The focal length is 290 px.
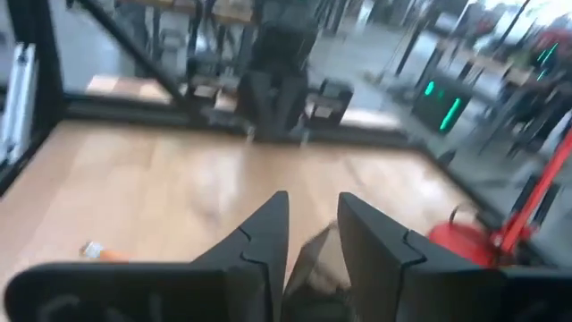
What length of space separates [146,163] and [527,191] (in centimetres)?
51.7

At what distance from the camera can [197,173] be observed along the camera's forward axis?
16.54 inches

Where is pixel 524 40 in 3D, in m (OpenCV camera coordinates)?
(2.573, -1.276, 3.092)

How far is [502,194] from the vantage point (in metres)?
2.53

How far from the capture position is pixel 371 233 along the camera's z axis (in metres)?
0.07

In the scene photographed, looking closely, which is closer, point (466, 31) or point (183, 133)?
point (183, 133)

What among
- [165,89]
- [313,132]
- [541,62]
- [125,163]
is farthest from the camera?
[541,62]

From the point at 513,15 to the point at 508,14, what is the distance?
0.05m

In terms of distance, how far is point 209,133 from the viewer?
1.677 feet

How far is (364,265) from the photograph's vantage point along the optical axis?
78mm

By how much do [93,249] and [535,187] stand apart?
53.0cm

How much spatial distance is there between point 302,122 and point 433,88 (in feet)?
10.91

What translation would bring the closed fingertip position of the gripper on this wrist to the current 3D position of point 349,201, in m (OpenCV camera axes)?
(0.010, -0.005, -0.017)

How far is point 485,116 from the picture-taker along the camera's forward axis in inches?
122.37

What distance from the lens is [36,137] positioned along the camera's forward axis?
1.271 feet

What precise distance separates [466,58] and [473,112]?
61.7 cm

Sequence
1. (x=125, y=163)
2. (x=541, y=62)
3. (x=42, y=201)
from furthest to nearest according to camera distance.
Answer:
(x=541, y=62)
(x=125, y=163)
(x=42, y=201)

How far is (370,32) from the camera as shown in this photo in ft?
15.31

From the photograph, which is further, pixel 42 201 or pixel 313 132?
pixel 313 132

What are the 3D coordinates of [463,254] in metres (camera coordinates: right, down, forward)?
(0.240, 0.128, 0.387)

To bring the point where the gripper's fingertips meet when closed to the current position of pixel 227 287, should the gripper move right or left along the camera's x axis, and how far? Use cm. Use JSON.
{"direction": "left", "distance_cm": 1.8}

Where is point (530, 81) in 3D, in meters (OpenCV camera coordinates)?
(2.366, -0.747, 2.770)

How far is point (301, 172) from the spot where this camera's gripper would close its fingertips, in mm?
381

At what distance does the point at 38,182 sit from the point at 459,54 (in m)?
3.98

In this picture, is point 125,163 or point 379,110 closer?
point 125,163

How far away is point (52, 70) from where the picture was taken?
39.9 cm

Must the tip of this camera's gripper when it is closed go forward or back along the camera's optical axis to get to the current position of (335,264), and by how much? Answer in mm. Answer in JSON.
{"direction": "forward", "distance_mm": 130}
